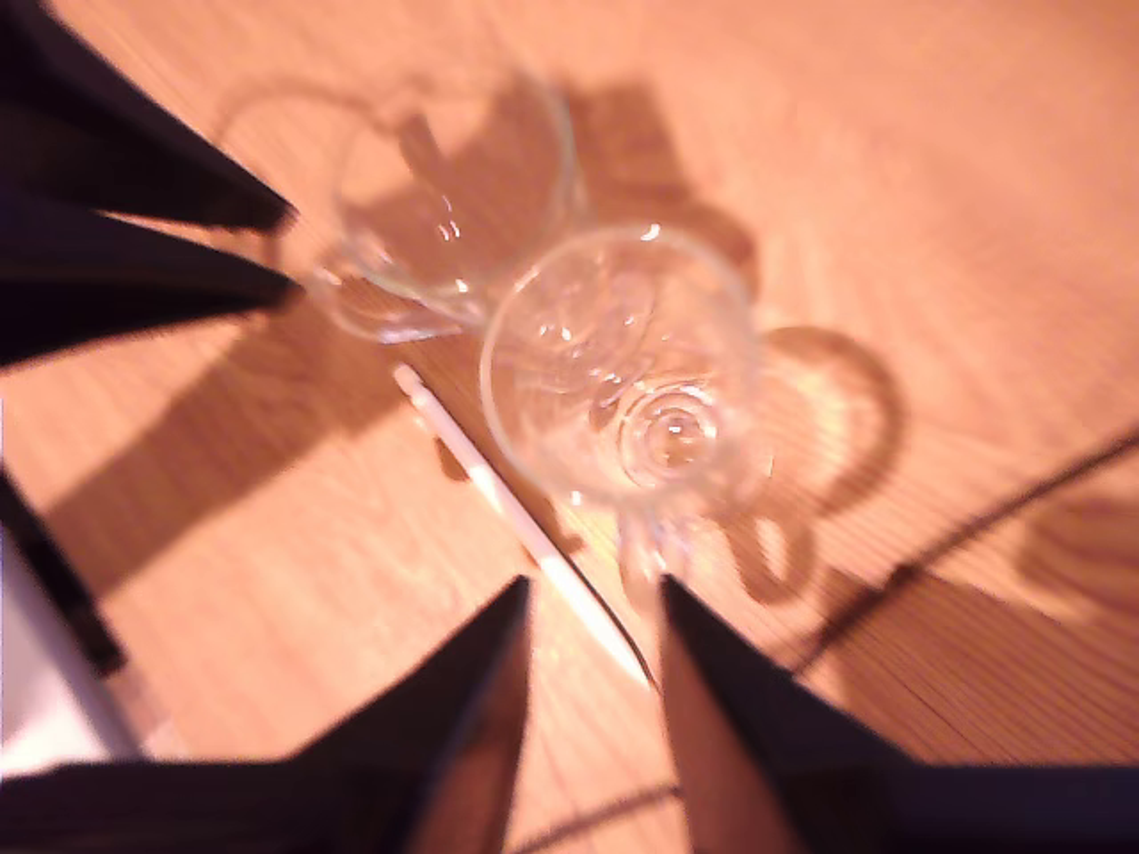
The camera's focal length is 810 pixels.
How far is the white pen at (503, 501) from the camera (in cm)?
29.8
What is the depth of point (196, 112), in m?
0.370
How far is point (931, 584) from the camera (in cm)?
25.3
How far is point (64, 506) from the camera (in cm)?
34.9
